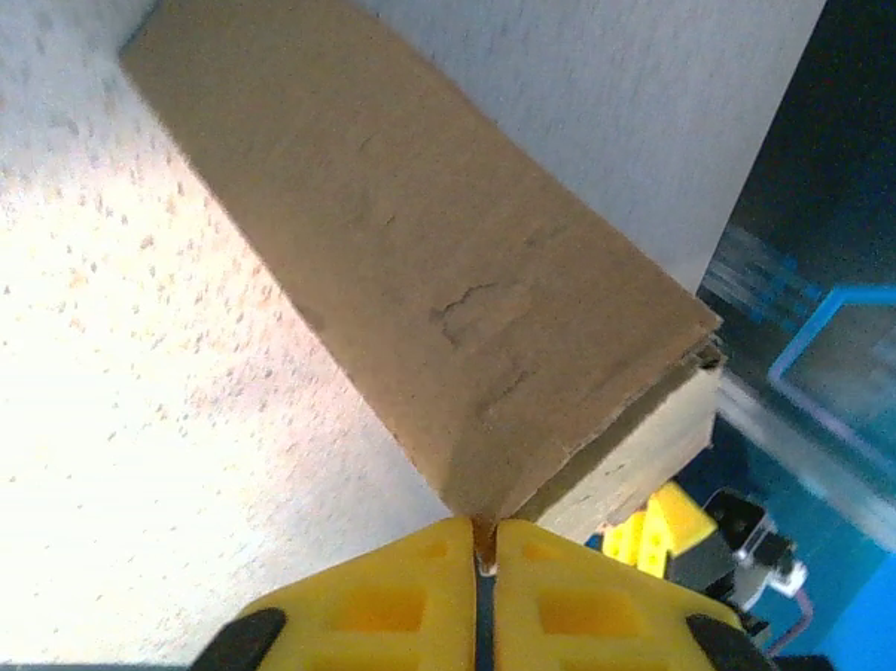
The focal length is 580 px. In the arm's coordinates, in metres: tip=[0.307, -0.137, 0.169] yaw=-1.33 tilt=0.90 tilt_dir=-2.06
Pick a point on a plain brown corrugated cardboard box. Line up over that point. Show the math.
Plain brown corrugated cardboard box: at (497, 323)
Going straight down, the gripper lands at: (422, 482)
Gap right in the image ~ 0.024 m
Gap up in the image ~ 0.015 m
Image right, in the arm's axes = (cos(yaw), sin(yaw)) = (cos(-1.33), sin(-1.33)) = (0.238, -0.971)
Image up, in the arm's axes = (-sin(yaw), cos(yaw)) = (0.971, 0.238)
Move = gap right * image right + gap up * image up = 0.024 * (0.238, -0.971) + 0.015 * (0.971, 0.238) = (0.020, -0.020) m
New position = tip + move = (0.307, -0.137) + (0.020, -0.020) = (0.327, -0.157) m
Length of the move = sqrt(0.020**2 + (-0.020)**2) = 0.028 m
Lined up before the move (within 0.02 m)? 0.028 >= 0.02, so no
